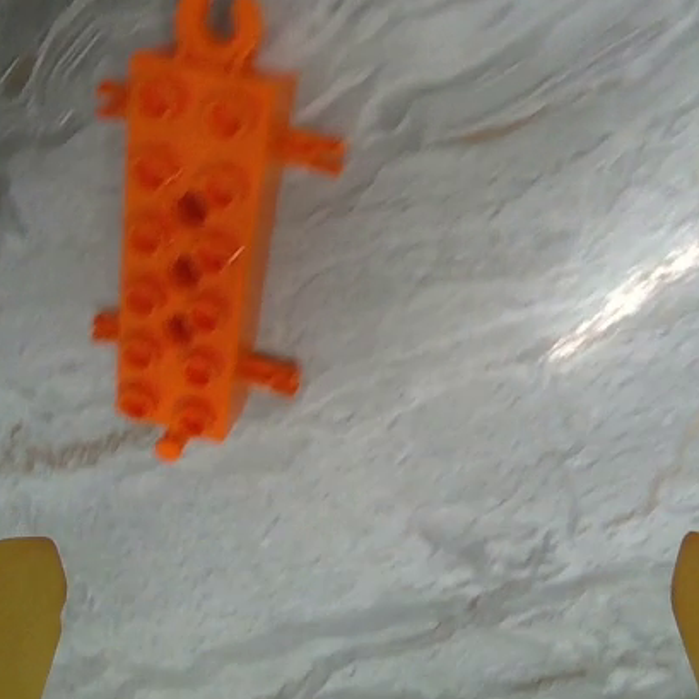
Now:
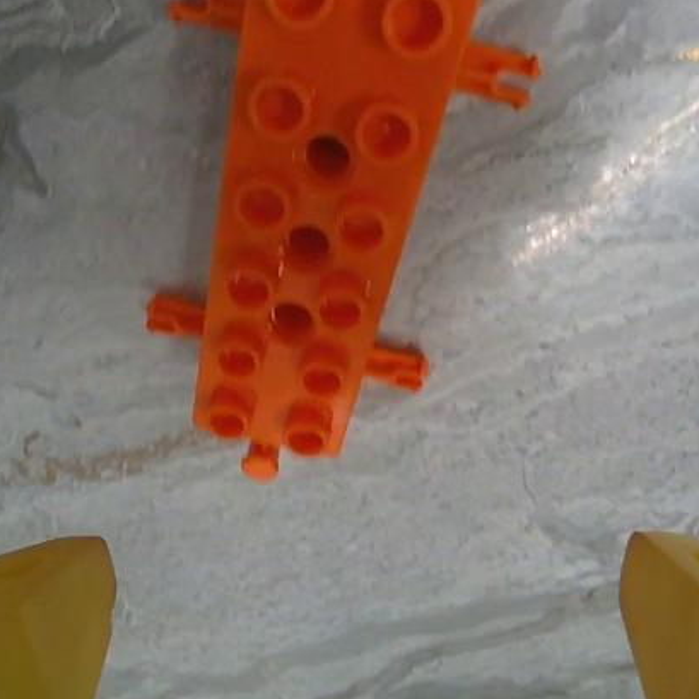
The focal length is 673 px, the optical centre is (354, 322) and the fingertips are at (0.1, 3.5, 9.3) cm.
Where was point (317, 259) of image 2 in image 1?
[192, 282]
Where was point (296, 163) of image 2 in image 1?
[167, 211]
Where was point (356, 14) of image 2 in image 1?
[195, 114]
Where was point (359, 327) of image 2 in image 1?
[224, 333]
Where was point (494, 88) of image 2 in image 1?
[313, 161]
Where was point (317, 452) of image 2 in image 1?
[202, 433]
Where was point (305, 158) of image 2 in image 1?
[175, 208]
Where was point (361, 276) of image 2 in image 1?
[221, 294]
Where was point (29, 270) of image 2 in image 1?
[15, 293]
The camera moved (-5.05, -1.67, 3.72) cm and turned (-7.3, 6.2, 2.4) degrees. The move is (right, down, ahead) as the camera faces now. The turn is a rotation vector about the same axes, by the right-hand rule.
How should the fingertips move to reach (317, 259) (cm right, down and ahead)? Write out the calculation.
In image 1: (192, 282)
Lens distortion: small
Without the rotation = (192, 282) rotated by (7.3, -6.2, -2.4) degrees = (106, 201)
Disparity in x = 106 - 317 = -211 px
Pixels from centre = 106 - 354 = -248 px
Depth = (focal length * move right - pixels from centre * move ahead) / disparity = (673 * (-5.05) - (-248) * 3.72) / (-211) = (-3398.65 - (-922.56)) / (-211) = -2476.09 / (-211) = 11.7 cm
Right of the camera = (x - centre x) * depth / focal length = (317 - 354) * 11.7 / 673 = -0.6 cm
Down from the camera = (y - centre y) * depth / focal length = (259 - 322) * 11.7 / 673 = -1.1 cm
From the fingertips = (right, down, depth) - fingertips = (-0.6, -1.1, 11.7) - (0.1, 3.5, 9.3) = (-0.7, -4.6, 2.4) cm
Would closing now pinch that exact spot? no
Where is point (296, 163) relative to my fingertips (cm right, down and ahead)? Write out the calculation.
In image 1: (167, 211)
Lens distortion: small
Without the rotation = (167, 211) rotated by (7.3, -6.2, -2.4) degrees = (72, 125)
Disparity in x = 72 - 296 = -224 px
Pixels from centre = 72 - 354 = -282 px
Depth = (focal length * move right - pixels from centre * move ahead) / disparity = (673 * (-5.05) - (-282) * 3.72) / (-224) = (-3398.65 - (-1049.04)) / (-224) = -2349.61 / (-224) = 10.5 cm
Right of the camera = (x - centre x) * depth / focal length = (296 - 354) * 10.5 / 673 = -0.9 cm
Down from the camera = (y - centre y) * depth / focal length = (163 - 322) * 10.5 / 673 = -2.5 cm
From the fingertips = (right, down, depth) - fingertips = (-0.9, -2.5, 10.5) - (0.1, 3.5, 9.3) = (-1.0, -6.0, 1.2) cm
Would closing now pinch that exact spot? no
